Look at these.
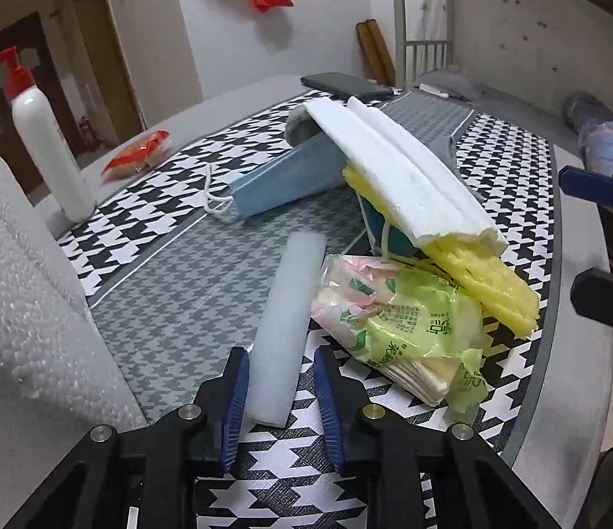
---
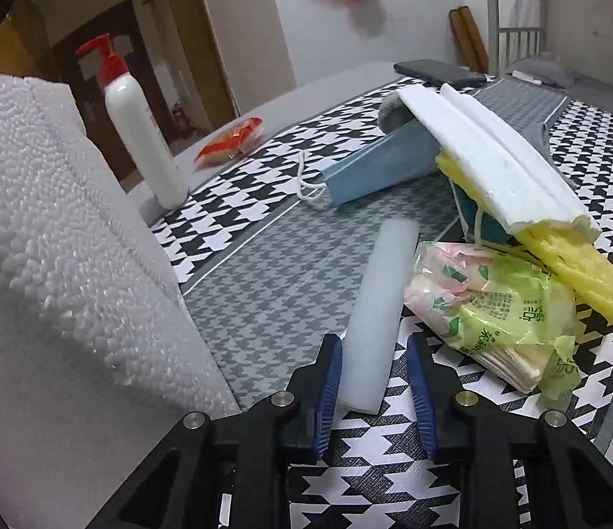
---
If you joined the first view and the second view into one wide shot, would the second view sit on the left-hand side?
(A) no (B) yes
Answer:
(B) yes
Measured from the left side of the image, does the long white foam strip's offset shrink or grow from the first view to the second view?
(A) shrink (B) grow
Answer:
(B) grow
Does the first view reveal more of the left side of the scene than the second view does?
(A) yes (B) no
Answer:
(B) no
